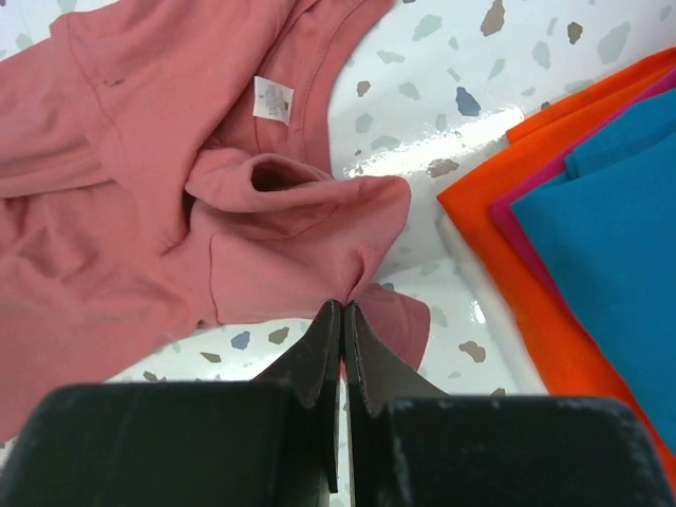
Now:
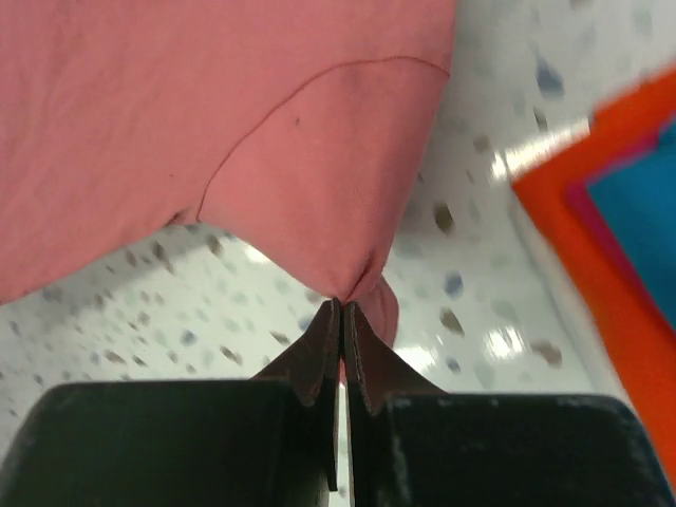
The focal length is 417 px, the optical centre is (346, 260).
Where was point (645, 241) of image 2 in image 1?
[561, 255]
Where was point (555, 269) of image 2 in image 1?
[479, 276]
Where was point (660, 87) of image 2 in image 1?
[561, 113]
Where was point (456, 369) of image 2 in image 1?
hidden
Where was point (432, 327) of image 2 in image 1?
hidden
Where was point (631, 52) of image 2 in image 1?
[534, 78]
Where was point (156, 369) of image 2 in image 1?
hidden
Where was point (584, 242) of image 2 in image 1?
[506, 253]
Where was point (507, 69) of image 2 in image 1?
[429, 87]
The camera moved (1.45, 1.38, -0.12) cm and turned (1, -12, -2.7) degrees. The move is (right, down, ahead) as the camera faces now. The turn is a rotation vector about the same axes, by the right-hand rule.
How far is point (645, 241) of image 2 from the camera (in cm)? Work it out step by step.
Match in image 1: (561, 255)
Lens distortion: small
Corrected for the turn = (561, 255) rotated by (-1, 12, 2.7) degrees = (687, 276)
Parallax in x = 687 - 645 = 42 px
Pixels from centre = 687 - 346 = 341 px
Depth = (focal length · move right - pixels from centre · move ahead) / parallax = (417 · 1.45 - 341 · (-0.12)) / 42 = (604.65 - (-40.92)) / 42 = 645.57 / 42 = 15.4 cm
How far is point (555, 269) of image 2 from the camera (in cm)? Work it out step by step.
Match in image 1: (479, 276)
Lens distortion: small
Corrected for the turn = (479, 276) rotated by (-1, 12, 2.7) degrees = (583, 294)
Parallax in x = 583 - 555 = 28 px
Pixels from centre = 583 - 346 = 237 px
Depth = (focal length · move right - pixels from centre · move ahead) / parallax = (417 · 1.45 - 237 · (-0.12)) / 28 = (604.65 - (-28.44)) / 28 = 633.09 / 28 = 22.6 cm
